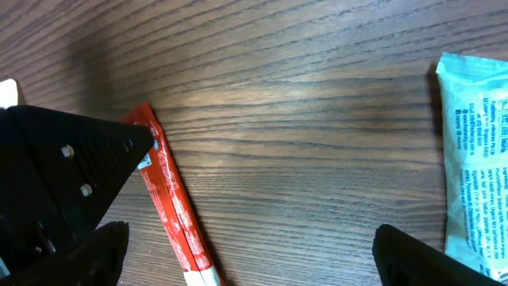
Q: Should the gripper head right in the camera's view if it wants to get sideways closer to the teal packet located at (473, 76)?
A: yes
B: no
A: A
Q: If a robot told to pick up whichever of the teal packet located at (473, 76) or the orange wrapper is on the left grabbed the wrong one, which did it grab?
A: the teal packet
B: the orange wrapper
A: A
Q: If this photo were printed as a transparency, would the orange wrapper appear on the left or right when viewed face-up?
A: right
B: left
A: B
